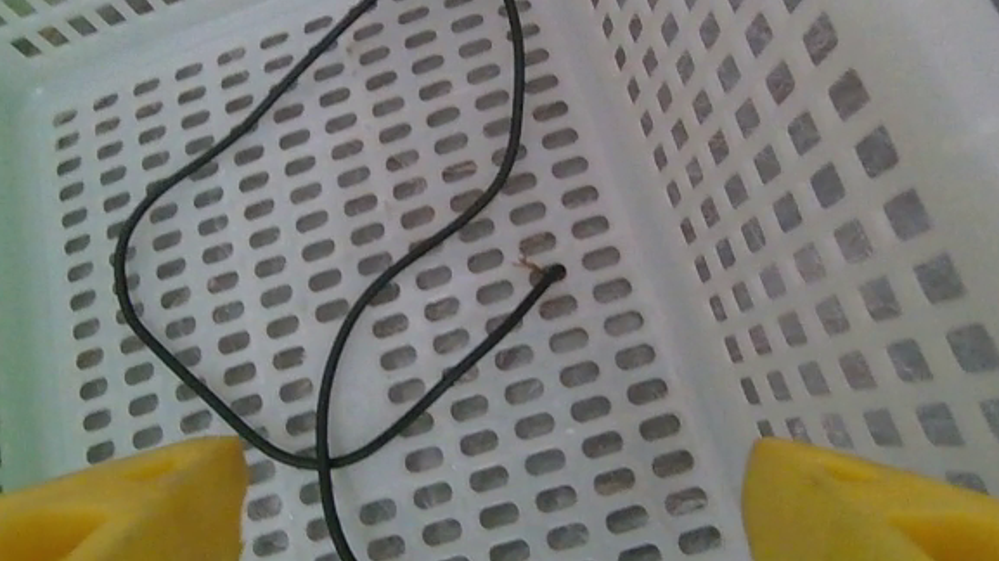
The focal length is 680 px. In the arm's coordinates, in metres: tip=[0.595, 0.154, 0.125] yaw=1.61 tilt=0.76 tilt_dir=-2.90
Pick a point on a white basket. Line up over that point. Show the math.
White basket: pixel (778, 177)
Where the gripper would land: (561, 445)
Gap right in the image: about 0.049 m
Gap up in the image: about 0.052 m
Image right, in the arm's axes = (cos(yaw), sin(yaw)) = (cos(1.61), sin(1.61)) = (-0.039, 0.999)
Image up, in the arm's axes = (-sin(yaw), cos(yaw)) = (-0.999, -0.039)
Move = gap right * image right + gap up * image up = 0.049 * (-0.039, 0.999) + 0.052 * (-0.999, -0.039) = (-0.054, 0.047) m
New position = tip + move = (0.595, 0.154) + (-0.054, 0.047) = (0.541, 0.201) m
Length of the move = sqrt((-0.054)^2 + 0.047^2) = 0.072 m
Lined up to begin with (within 0.02 m)? 0.072 >= 0.02, so no
